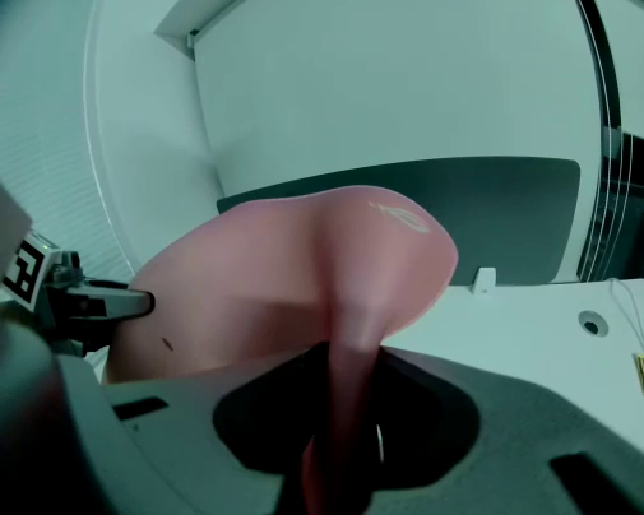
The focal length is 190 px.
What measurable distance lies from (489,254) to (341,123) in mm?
460

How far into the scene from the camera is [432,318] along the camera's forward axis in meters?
0.294

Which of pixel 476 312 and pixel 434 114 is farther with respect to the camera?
pixel 434 114

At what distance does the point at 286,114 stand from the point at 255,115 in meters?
0.121

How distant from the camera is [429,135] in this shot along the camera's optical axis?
0.358m

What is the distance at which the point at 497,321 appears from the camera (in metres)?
0.232

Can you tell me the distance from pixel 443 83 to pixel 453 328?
51.6cm

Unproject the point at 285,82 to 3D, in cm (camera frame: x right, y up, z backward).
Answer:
(-12.1, 49.5, -43.1)

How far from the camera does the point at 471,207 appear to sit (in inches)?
9.63

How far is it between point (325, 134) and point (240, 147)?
1.084 ft

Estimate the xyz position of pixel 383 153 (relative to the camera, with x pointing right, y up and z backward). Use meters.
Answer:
(0.149, 0.263, -0.428)

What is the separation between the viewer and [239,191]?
703 millimetres

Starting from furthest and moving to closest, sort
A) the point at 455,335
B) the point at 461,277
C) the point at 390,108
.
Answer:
the point at 390,108 → the point at 461,277 → the point at 455,335

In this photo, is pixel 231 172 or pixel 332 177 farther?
pixel 231 172

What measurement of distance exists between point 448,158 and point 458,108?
0.229 m

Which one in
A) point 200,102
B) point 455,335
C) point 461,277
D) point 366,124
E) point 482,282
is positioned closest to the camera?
point 455,335

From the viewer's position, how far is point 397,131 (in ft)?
1.270

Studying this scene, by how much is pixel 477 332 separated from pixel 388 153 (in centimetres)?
43.6

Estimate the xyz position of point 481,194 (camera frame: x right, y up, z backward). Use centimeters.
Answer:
(24.4, 9.8, -22.7)

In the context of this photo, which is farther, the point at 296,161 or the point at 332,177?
the point at 296,161

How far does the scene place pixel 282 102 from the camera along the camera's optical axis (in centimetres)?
46.6

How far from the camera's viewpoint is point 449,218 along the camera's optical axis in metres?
0.271

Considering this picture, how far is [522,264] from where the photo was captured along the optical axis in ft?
0.775
